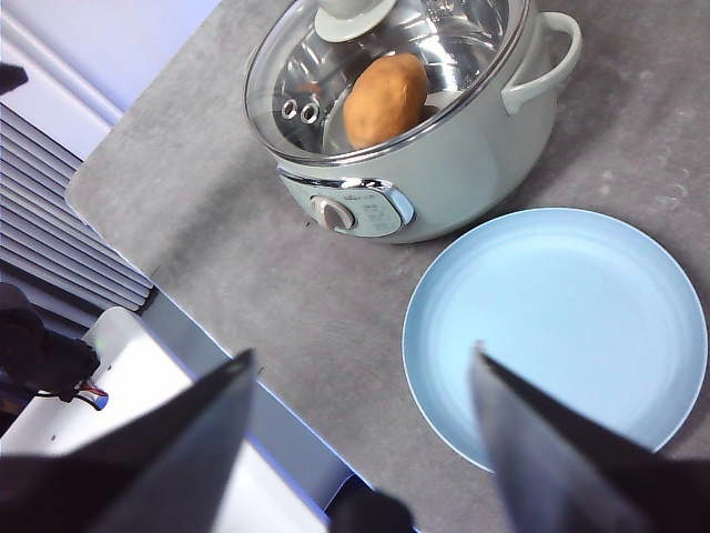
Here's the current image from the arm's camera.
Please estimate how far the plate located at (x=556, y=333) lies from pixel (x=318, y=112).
29.8 centimeters.
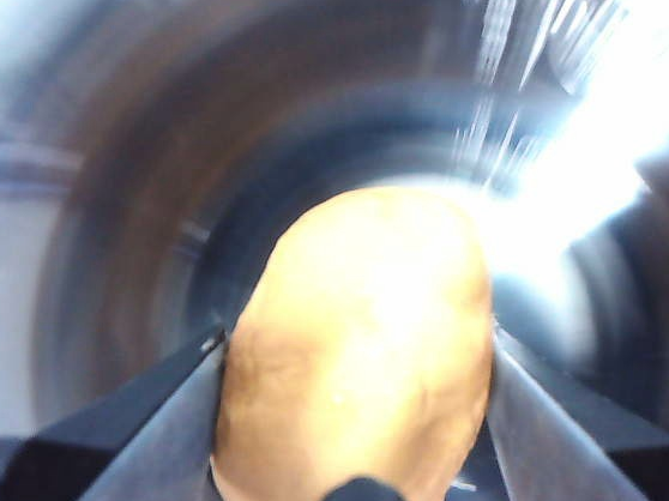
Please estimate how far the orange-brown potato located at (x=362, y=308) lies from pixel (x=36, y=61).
12.3 centimeters.
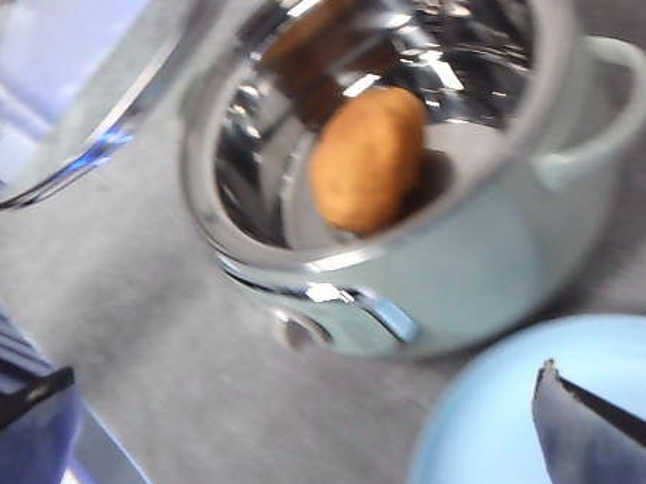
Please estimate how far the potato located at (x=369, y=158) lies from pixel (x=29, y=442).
29.6 centimeters.
